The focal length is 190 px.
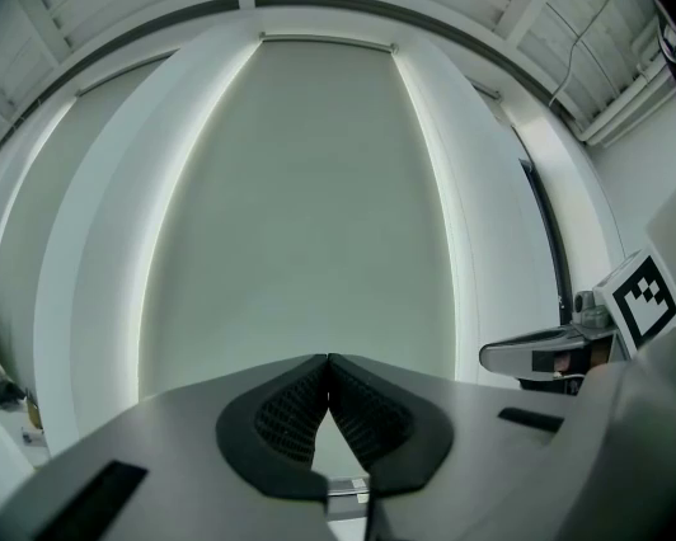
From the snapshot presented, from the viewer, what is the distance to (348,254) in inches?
17.04

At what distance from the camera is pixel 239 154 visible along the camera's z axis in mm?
453

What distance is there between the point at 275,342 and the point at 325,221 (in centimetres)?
29.2

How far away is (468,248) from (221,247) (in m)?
0.604

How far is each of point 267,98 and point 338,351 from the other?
837 mm

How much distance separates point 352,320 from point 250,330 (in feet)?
0.708

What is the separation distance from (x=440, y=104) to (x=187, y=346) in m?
1.039

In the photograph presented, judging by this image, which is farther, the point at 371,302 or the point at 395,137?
the point at 395,137

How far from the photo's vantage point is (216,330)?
0.360 m

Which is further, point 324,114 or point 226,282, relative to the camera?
point 324,114

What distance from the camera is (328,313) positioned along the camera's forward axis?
15.79 inches

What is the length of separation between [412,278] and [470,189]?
11.44 inches

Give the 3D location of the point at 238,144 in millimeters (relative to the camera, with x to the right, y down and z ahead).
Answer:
(-292, -373, 459)

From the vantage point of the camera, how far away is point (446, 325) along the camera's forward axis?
433 millimetres

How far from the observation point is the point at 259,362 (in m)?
0.361

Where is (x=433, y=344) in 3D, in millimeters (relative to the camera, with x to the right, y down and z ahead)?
(227, 176, 418)

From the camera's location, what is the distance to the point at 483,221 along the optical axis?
0.403m

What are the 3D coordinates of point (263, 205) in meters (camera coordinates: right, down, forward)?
(-0.180, -0.159, 0.430)

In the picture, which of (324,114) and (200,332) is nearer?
(200,332)

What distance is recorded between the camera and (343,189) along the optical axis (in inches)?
18.40

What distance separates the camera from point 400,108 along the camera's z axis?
586 millimetres
